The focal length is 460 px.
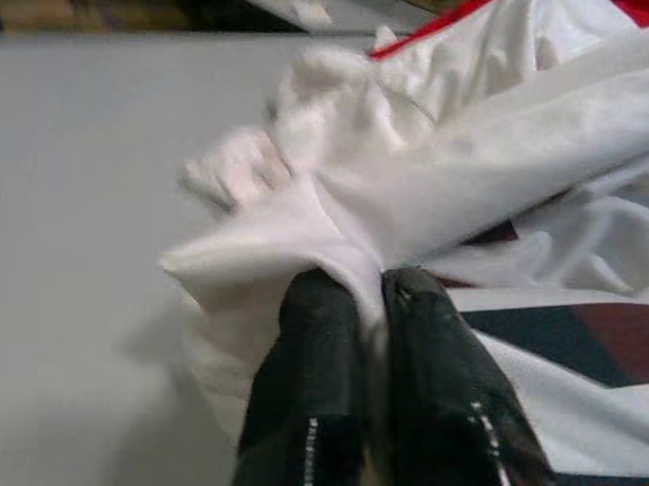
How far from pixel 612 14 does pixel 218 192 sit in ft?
0.82

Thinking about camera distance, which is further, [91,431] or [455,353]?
[91,431]

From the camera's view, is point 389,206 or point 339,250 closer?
point 339,250

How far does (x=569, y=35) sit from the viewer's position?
24.1cm

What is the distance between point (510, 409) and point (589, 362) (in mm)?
54

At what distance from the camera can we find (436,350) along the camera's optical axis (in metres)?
0.07

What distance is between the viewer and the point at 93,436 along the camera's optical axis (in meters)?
0.17

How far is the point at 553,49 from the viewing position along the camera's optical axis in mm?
235

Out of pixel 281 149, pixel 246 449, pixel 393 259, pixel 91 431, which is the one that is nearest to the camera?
pixel 246 449

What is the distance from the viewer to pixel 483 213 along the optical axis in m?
0.12

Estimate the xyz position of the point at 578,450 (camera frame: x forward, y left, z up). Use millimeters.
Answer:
(86, -49, -40)

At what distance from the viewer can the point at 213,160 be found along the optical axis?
0.32 m

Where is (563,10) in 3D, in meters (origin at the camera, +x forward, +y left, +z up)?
(0.251, -0.131, 0.127)

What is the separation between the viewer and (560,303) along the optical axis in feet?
0.39

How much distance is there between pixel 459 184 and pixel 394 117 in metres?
0.17

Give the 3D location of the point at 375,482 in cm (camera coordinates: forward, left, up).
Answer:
(6.7, -0.8, -3.6)

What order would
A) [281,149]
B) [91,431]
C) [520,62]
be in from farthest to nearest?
1. [281,149]
2. [520,62]
3. [91,431]

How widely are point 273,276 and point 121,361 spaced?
5.38 inches

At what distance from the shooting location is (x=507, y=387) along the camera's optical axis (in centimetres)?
6.4

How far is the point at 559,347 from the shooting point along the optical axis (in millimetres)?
105

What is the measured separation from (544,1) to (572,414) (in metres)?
0.24

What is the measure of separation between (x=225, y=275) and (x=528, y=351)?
0.230 ft

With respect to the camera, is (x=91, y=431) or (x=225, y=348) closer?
(x=225, y=348)
